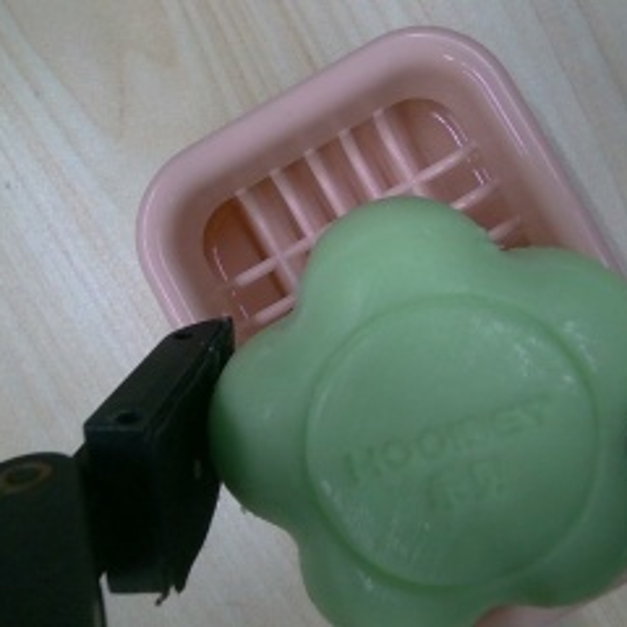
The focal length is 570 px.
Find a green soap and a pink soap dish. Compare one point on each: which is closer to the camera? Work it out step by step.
Green soap: at (424, 411), depth ~ 6.9 cm
Pink soap dish: at (408, 124), depth ~ 12.3 cm
Compare the depths: 6.9 < 12.3
Answer: green soap
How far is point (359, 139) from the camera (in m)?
0.128
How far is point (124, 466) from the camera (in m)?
0.066
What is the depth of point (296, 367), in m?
0.072
